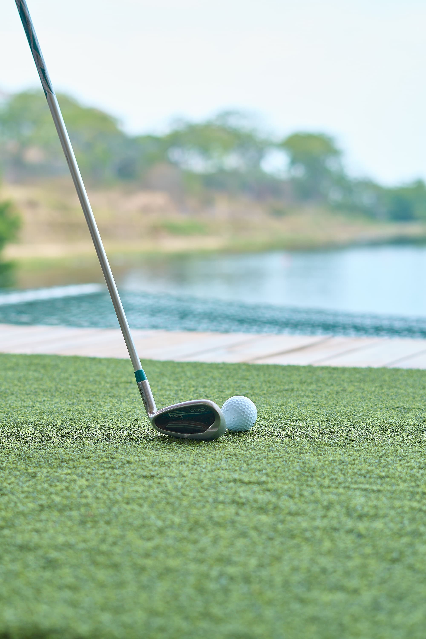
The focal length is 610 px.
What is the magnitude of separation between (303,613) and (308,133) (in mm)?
45628

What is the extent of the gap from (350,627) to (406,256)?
612 inches

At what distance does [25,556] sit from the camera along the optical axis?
3.67 ft

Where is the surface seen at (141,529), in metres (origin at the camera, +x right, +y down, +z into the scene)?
(-0.14, 0.42, 1.22)

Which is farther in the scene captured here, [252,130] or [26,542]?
[252,130]

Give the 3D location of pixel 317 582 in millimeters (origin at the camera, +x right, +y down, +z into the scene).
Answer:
(175, 439, 1021)

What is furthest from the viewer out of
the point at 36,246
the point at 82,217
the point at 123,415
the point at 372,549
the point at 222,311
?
the point at 82,217

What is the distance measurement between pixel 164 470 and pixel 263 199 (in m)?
35.9

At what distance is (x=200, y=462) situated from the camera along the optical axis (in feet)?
5.22

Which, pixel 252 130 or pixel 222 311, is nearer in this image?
pixel 222 311

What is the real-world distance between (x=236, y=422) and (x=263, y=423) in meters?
0.15

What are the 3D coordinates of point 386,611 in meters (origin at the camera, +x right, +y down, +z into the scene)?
(0.27, 0.45, 0.95)

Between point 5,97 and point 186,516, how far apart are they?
3645 centimetres

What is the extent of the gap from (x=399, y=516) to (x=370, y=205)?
38.7m

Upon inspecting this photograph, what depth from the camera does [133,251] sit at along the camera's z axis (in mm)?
20500

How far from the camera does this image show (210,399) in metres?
2.35

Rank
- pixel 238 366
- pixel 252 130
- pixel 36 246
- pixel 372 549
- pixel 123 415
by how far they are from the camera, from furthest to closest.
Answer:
pixel 252 130 → pixel 36 246 → pixel 238 366 → pixel 123 415 → pixel 372 549

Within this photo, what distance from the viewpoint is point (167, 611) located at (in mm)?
949

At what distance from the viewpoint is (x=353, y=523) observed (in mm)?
1228

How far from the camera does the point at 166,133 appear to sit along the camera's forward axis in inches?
1524

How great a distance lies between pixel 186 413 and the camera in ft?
5.78

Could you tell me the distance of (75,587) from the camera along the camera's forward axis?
3.32 ft

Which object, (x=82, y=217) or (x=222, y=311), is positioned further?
(x=82, y=217)
